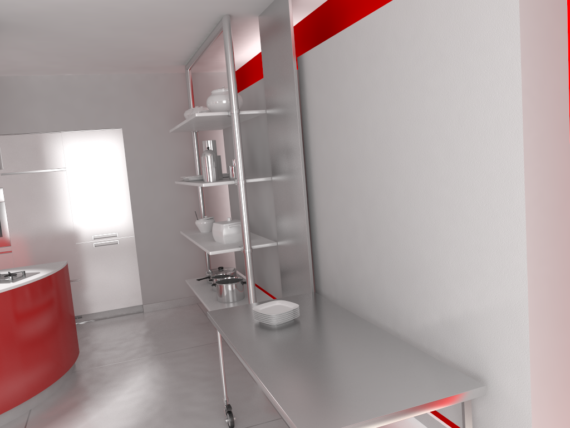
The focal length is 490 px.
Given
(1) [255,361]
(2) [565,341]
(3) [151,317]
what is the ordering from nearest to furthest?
(2) [565,341] → (1) [255,361] → (3) [151,317]

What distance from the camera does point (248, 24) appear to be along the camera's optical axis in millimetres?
3762

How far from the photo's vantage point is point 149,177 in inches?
213

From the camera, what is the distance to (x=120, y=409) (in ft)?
10.8

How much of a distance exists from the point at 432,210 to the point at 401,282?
0.45 meters

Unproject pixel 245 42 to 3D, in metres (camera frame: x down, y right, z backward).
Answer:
(-1.50, -0.35, -4.30)

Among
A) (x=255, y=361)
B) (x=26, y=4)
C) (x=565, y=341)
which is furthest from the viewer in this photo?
(x=26, y=4)

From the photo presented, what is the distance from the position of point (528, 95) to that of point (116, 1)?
2497 mm

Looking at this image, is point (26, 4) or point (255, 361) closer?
point (255, 361)

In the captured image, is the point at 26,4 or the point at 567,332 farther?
the point at 26,4

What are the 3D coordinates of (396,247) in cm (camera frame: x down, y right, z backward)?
(16, 53, -234)

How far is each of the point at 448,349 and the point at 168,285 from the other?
406 centimetres

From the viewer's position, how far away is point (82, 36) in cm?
372

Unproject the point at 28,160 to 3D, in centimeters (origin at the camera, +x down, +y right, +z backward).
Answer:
(-54, -259, -499)

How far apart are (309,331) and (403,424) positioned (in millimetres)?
884

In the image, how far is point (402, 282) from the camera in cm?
233

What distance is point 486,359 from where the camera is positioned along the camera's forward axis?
6.05 ft

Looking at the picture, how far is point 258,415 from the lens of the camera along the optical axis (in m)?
3.06

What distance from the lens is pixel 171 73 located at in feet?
17.8

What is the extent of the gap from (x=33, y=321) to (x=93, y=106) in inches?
102

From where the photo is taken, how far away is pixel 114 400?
343cm

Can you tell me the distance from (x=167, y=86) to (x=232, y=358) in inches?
120
